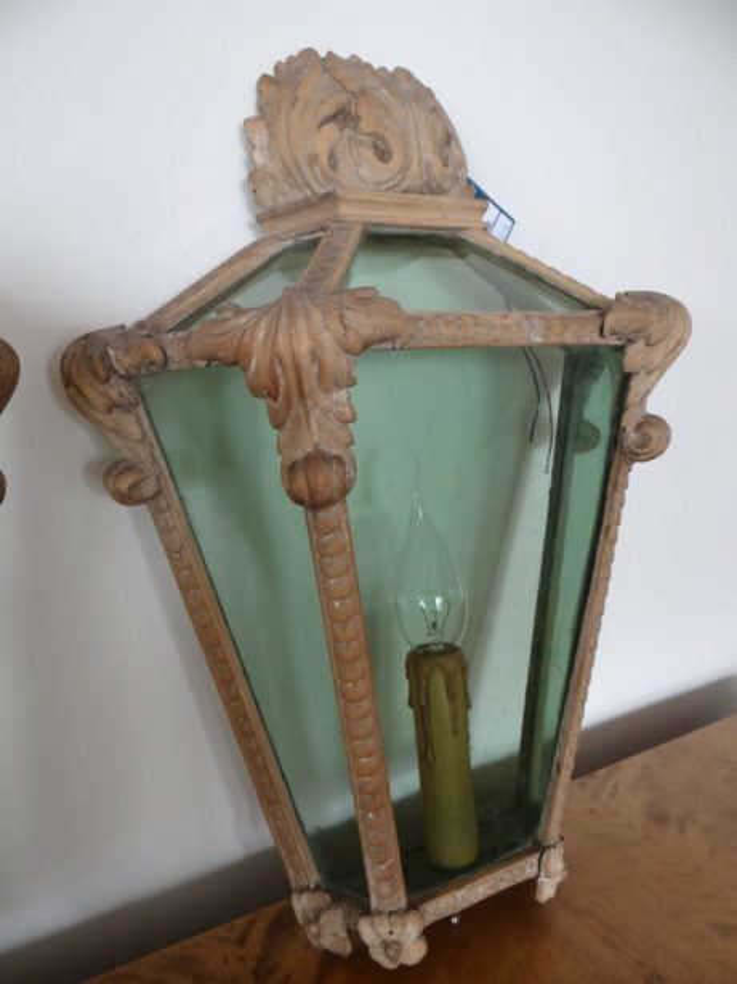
In this image, the depth of the blue price tag at (x=494, y=213) is roughly seventy centimetres.
When the green glass panel at (x=495, y=540) and the twisted rope carved column at (x=356, y=702) are compared by camera distance, the farther is the green glass panel.
From the lens, the lantern top cap at (x=348, y=133) is about fifty-eight centimetres away.
